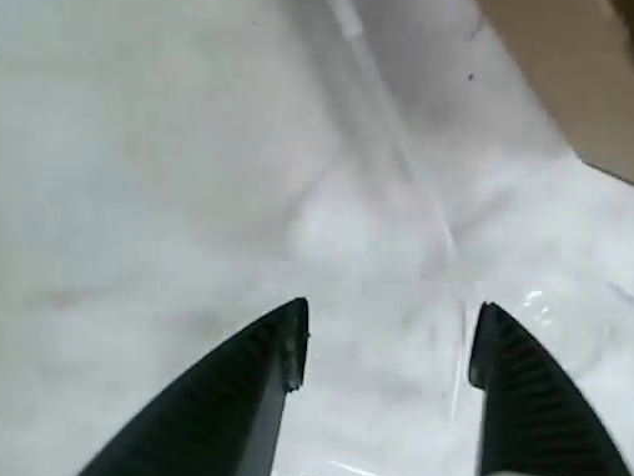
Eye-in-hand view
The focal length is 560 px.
Tell me how far into the scene the spot at pixel [622, 221] sits, measured from the camera. -> around 0.137 m
Nearer to camera: the spot at pixel [87, 146], or the spot at pixel [624, 69]? -> the spot at pixel [624, 69]
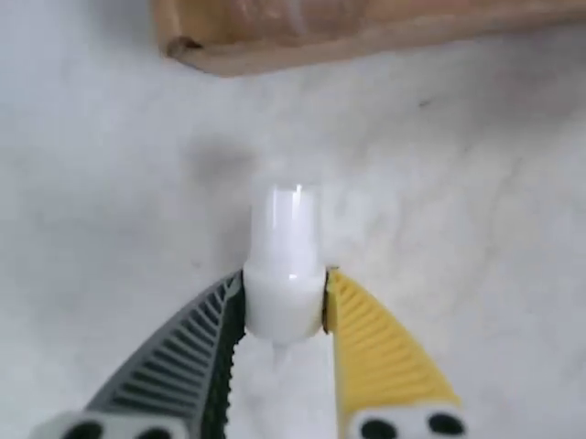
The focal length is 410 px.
Tell me how far into the scene the spot at pixel [457, 186] sits, measured from the camera. -> around 0.141 m
Nearer to camera: the spot at pixel [187, 279], or the spot at pixel [298, 45]? -> the spot at pixel [298, 45]
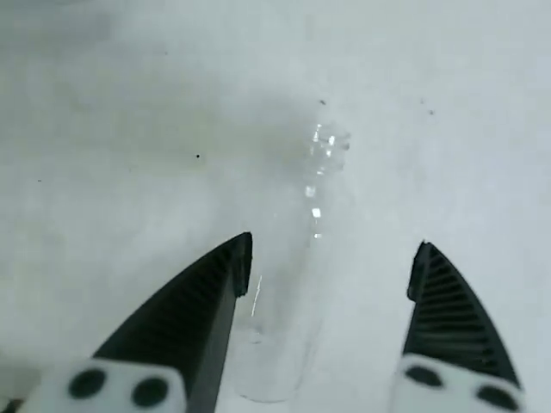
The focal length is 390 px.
Tell me how far into the scene the spot at pixel [39, 169] sits, measured from the camera. -> around 0.158 m
